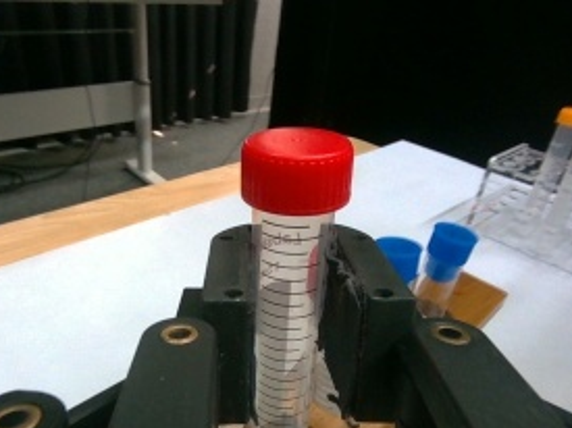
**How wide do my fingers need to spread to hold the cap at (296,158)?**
~1.8 cm

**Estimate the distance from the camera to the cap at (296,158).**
~7.0 cm

